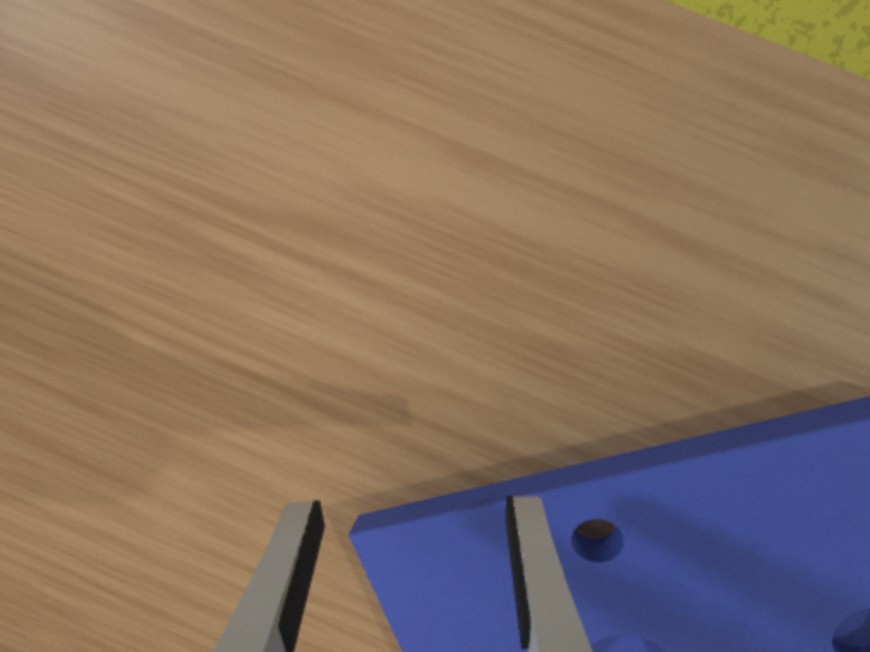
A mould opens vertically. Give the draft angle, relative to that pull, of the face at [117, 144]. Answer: 90°.
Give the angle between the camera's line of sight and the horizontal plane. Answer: 71°.
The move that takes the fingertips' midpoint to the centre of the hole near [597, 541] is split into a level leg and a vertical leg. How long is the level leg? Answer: 4.8 centimetres.
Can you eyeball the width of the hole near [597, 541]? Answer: 1.3 centimetres.
